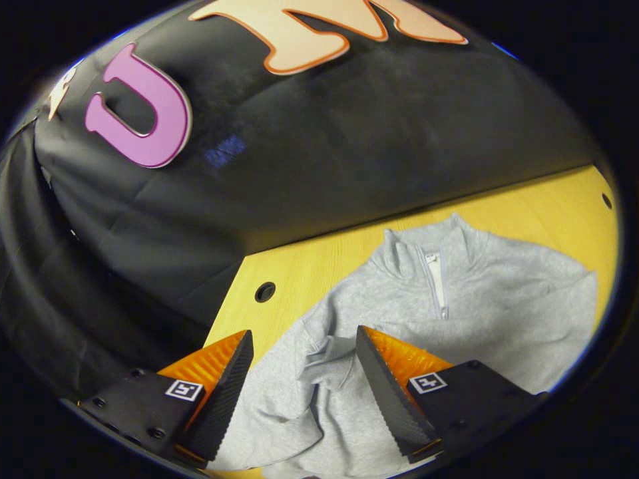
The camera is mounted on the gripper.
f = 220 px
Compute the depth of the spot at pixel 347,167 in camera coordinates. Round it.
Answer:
roughly 0.33 m
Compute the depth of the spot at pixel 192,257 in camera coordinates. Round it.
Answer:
roughly 0.52 m
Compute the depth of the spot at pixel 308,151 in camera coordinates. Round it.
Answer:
roughly 0.31 m
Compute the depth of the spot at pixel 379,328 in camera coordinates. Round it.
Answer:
roughly 0.25 m
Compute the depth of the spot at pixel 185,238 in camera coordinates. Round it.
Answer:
roughly 0.47 m
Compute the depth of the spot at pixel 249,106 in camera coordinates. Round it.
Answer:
roughly 0.25 m
